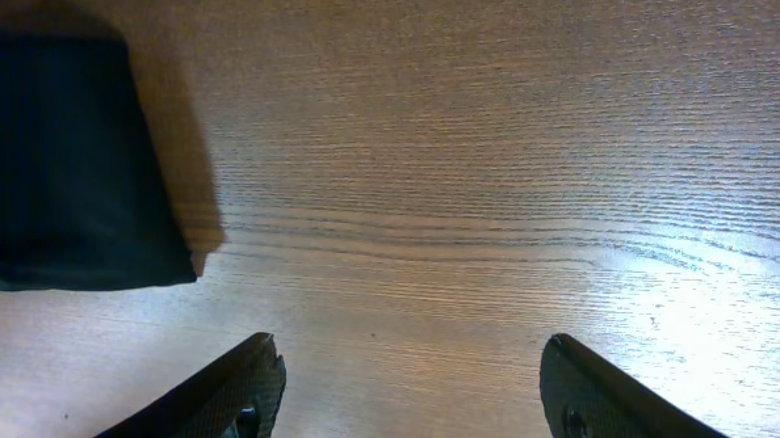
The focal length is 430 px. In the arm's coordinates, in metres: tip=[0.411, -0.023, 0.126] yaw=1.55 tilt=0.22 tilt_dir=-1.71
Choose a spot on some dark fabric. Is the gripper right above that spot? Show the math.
Dark fabric: at (88, 236)
Where the gripper would land: (468, 167)
Offset right in the image ≈ -0.223 m
Offset up in the image ≈ -0.051 m
Image right, in the arm's axes = (cos(yaw), sin(yaw)) = (cos(1.55), sin(1.55)) = (0.021, 1.000)
Image up, in the arm's axes = (-sin(yaw), cos(yaw)) = (-1.000, 0.021)
Move = offset right * image right + offset up * image up = -0.223 * (0.021, 1.000) + (-0.051) * (-1.000, 0.021) = (0.046, -0.224) m
Target = tip + move = (0.411, -0.023) + (0.046, -0.224) = (0.457, -0.247) m
Distance to move = sqrt(0.046^2 + (-0.224)^2) = 0.229 m
Lined up (within 0.02 m)? 0.229 >= 0.02, so no
